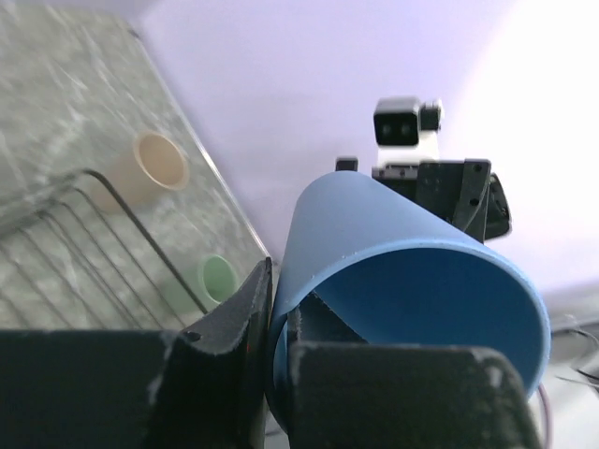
- Give a pixel on the blue cup, and its distance along the optical axis in mm.
- (412,281), 174mm
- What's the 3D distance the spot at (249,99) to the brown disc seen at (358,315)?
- I don't see the brown disc anywhere in the frame.
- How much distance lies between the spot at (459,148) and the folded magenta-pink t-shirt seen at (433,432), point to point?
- I don't see any folded magenta-pink t-shirt in this image.
